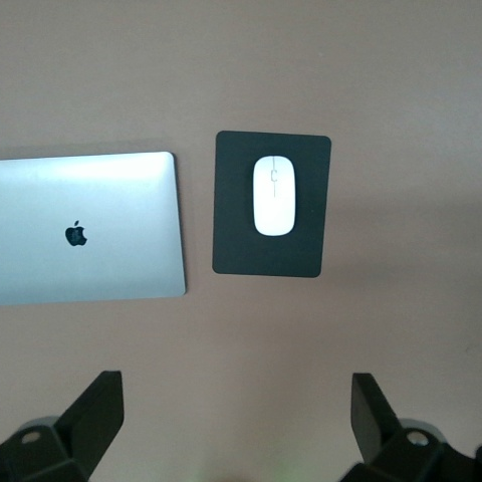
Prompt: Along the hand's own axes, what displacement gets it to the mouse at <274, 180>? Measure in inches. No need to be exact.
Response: 1 in right, 5 in up, 15 in forward

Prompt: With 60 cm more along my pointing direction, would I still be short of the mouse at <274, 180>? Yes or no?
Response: No

